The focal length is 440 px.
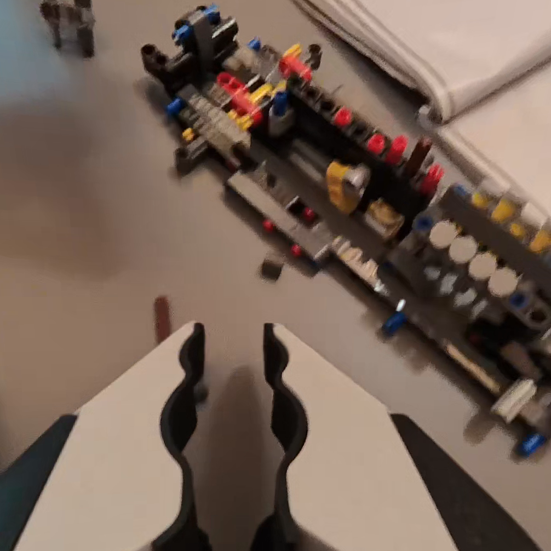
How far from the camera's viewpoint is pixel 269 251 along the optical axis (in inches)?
7.52

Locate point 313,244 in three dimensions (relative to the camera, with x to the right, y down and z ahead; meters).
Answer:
(0.014, -0.010, 0.185)

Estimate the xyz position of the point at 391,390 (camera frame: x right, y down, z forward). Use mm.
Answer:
(44, 45, 165)

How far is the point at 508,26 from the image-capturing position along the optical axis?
0.24 metres

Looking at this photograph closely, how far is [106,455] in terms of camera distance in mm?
77

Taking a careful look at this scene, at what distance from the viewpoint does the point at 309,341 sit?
0.17 metres

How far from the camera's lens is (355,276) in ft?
0.61

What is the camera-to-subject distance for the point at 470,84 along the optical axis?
225 millimetres

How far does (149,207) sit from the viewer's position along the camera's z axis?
0.20m

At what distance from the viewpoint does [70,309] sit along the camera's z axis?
168mm

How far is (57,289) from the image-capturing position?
0.565 feet

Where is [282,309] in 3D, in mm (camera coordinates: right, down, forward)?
(2, 15, 178)
